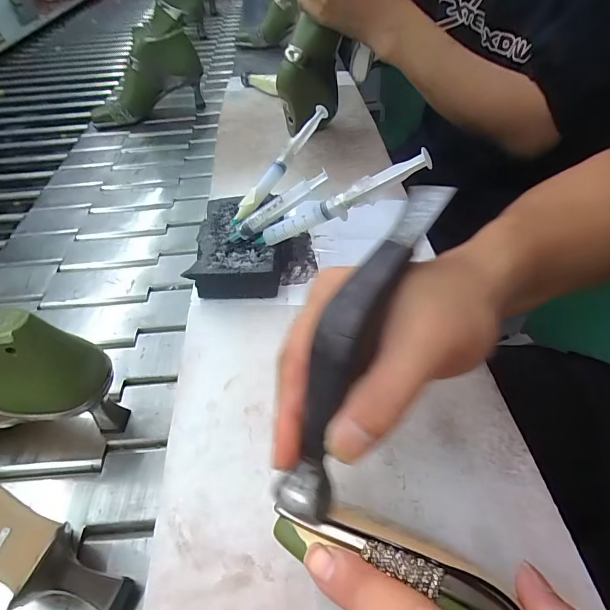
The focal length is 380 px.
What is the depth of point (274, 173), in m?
0.404
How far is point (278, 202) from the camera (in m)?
0.345
